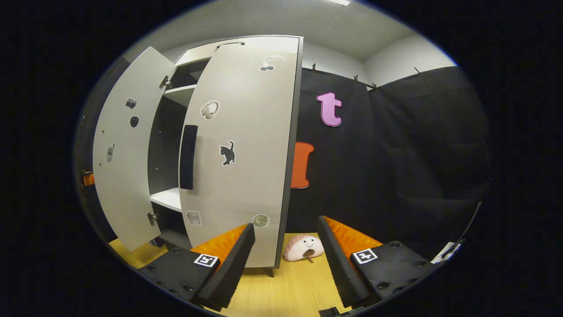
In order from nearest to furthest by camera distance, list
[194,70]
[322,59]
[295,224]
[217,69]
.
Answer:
[217,69], [194,70], [295,224], [322,59]

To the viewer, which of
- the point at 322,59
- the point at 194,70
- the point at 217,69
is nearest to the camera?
the point at 217,69

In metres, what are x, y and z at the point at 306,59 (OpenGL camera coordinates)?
(0.289, 1.395, -1.252)

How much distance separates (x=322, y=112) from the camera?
864 millimetres

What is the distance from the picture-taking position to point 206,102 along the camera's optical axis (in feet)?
0.964

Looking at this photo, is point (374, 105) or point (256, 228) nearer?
point (256, 228)

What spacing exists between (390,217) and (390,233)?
14.2 centimetres

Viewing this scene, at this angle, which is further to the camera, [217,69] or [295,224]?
[295,224]

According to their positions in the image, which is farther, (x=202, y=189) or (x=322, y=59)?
(x=322, y=59)

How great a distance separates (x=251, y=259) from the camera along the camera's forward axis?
34.5 centimetres

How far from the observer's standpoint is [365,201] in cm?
87.8

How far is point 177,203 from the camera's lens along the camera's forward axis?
1.205 ft

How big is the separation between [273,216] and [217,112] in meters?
0.333

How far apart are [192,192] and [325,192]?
2.521 ft

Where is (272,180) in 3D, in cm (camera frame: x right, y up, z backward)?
(-2.5, -5.1, -33.8)

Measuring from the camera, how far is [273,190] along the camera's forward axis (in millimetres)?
339

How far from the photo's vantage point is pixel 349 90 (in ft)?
2.967

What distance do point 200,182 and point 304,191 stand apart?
2.172 feet

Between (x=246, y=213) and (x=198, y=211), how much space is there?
5.28 inches

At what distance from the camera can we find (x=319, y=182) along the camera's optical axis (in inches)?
33.73

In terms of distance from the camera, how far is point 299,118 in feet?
2.790

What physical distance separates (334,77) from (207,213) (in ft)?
4.217

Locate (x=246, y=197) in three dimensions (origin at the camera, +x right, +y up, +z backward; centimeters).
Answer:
(-8.6, -9.9, -32.7)
